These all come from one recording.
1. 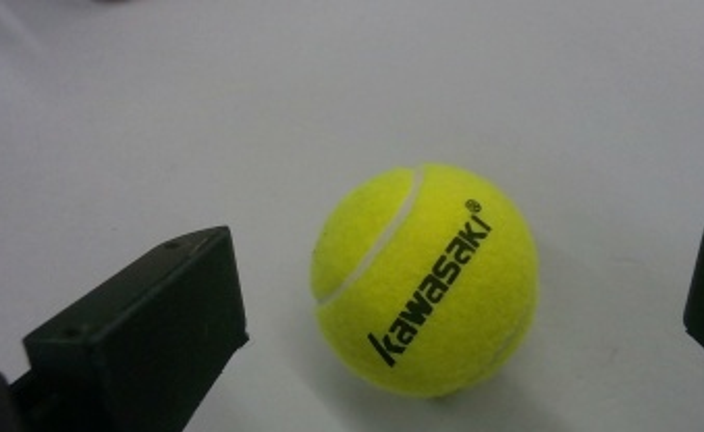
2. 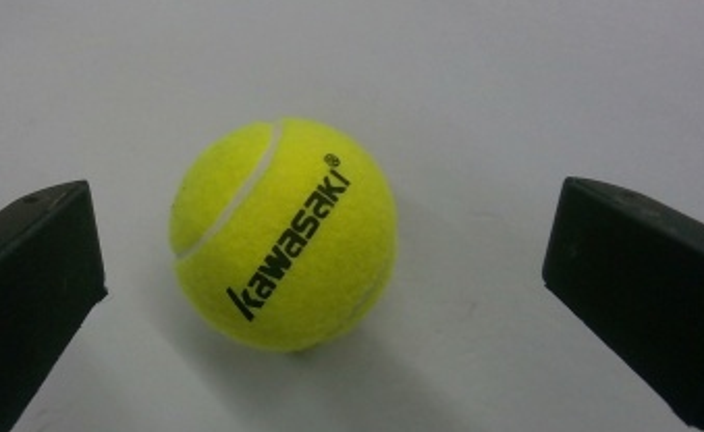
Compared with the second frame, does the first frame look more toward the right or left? Left
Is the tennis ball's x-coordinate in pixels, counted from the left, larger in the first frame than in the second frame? Yes
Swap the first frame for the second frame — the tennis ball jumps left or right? Left
